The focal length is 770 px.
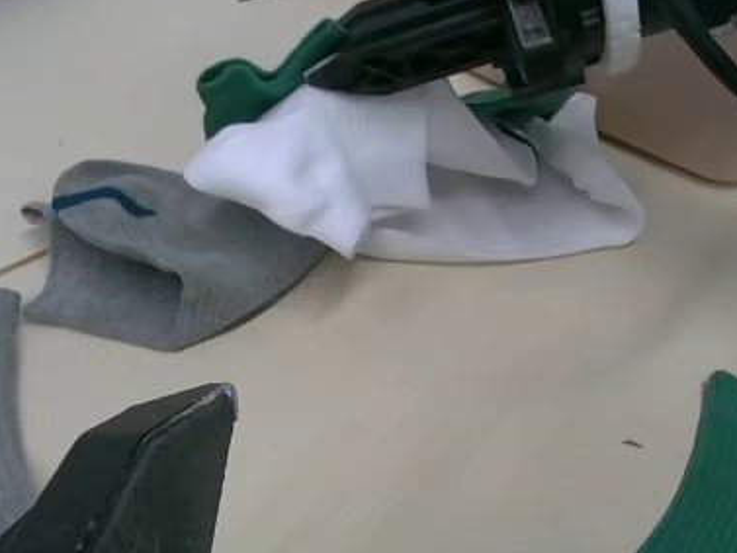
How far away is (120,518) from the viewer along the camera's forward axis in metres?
0.07

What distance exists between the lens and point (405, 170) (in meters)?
0.30

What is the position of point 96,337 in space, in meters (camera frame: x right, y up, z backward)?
(-0.100, -0.023, -0.293)

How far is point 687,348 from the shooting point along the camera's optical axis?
1.021 ft

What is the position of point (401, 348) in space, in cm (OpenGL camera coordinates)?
(1.3, -2.8, -30.0)

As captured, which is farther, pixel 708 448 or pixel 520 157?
pixel 520 157

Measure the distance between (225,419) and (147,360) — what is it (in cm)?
19.8

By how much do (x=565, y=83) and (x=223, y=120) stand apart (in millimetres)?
128

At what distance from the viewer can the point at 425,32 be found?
0.27 m

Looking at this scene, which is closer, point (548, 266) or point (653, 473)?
point (653, 473)

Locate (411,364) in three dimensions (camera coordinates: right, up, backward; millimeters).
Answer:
(17, -34, -295)

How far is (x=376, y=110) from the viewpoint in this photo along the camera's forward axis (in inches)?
11.67

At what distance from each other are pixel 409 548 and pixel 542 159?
212mm

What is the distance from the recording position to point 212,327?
0.29 metres

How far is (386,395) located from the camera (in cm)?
28.3

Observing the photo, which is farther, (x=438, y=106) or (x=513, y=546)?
(x=438, y=106)

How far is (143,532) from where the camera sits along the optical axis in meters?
0.07

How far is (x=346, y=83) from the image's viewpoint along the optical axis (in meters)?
0.29

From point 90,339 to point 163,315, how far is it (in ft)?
0.09

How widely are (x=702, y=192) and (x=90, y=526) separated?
39.8 cm

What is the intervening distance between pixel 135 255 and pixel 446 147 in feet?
0.42
